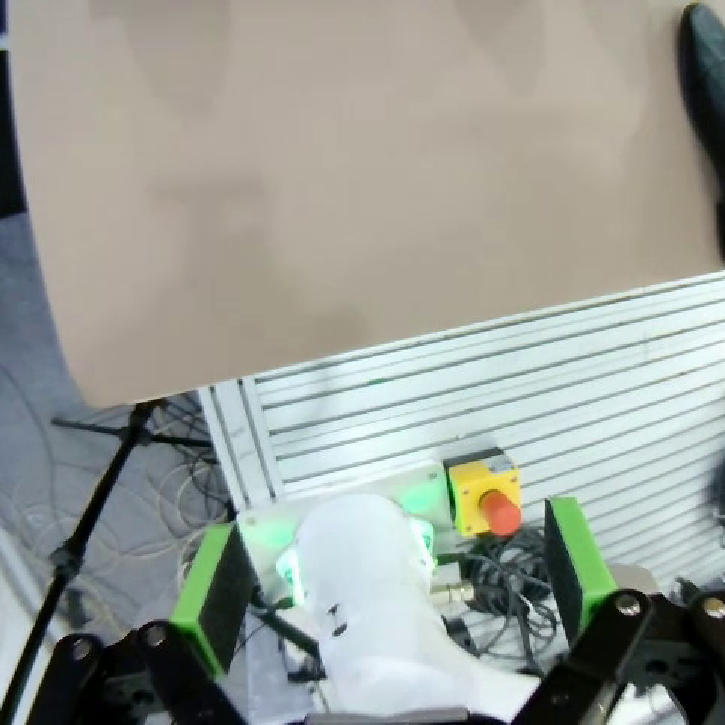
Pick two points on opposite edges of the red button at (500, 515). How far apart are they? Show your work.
Real size ≈ 5.1 cm
Edges: (482, 497), (516, 530)
Size in the image = sqrt((516 - 482)^2 + (530 - 497)^2) = 47 px
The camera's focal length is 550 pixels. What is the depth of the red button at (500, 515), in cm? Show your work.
Distance = focal length * real size / size in the image = 550 * 5.1 / 47 = 59.7 cm
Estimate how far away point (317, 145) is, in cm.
37.1
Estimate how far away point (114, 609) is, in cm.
146.7
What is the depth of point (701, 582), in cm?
83.3
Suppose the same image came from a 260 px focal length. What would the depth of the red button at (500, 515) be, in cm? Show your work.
Distance = focal length * real size / size in the image = 260 * 5.1 / 47 = 28.2 cm
